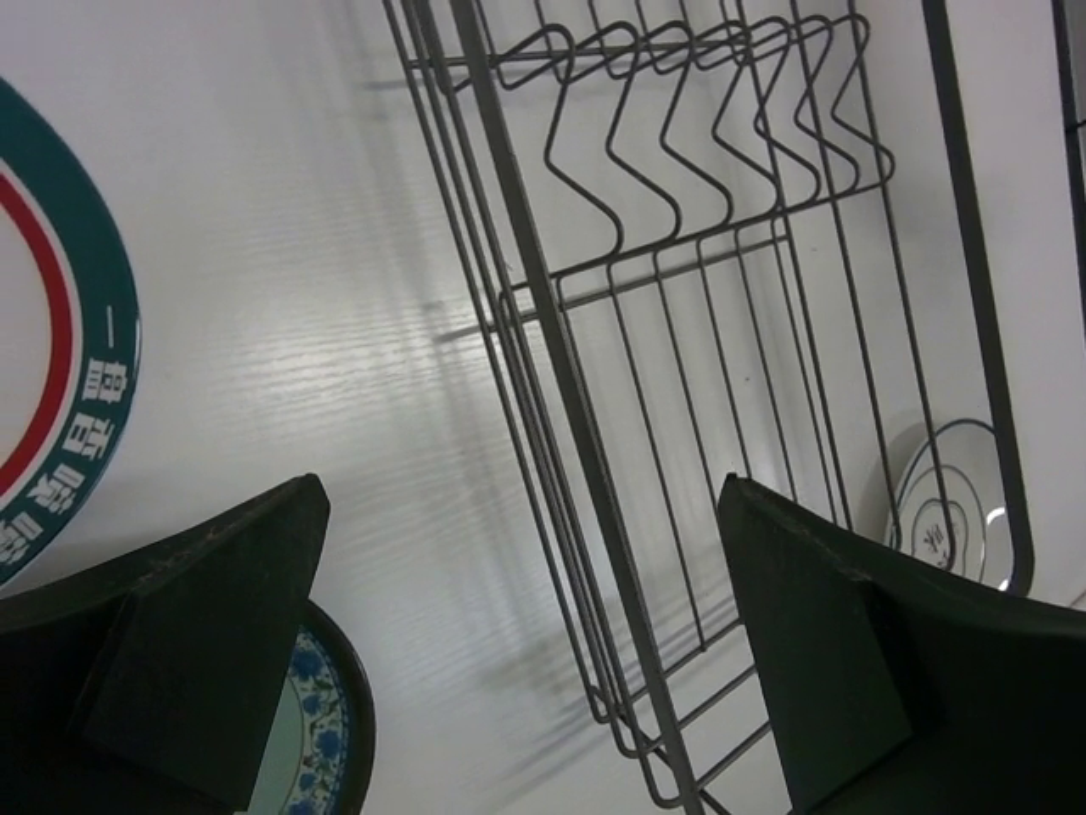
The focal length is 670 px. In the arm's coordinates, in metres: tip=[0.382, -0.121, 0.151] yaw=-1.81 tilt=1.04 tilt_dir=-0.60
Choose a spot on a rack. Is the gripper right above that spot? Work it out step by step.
Rack: pixel (666, 174)
Going straight down, the gripper lands at: (352, 476)
Error right in the picture: about 0.165 m
Error up in the picture: about 0.160 m
Picture right, in the arm's axes = (cos(yaw), sin(yaw)) = (cos(-1.81), sin(-1.81)) = (-0.237, -0.972)
Picture up, in the arm's axes = (-sin(yaw), cos(yaw)) = (0.972, -0.237)
Move = error right * picture right + error up * picture up = 0.165 * (-0.237, -0.972) + 0.160 * (0.972, -0.237) = (0.116, -0.198) m
Target = tip + move = (0.382, -0.121) + (0.116, -0.198) = (0.498, -0.319) m
Length of the move = sqrt(0.116^2 + (-0.198)^2) = 0.229 m
Lined up (within 0.02 m)? 0.229 >= 0.02, so no
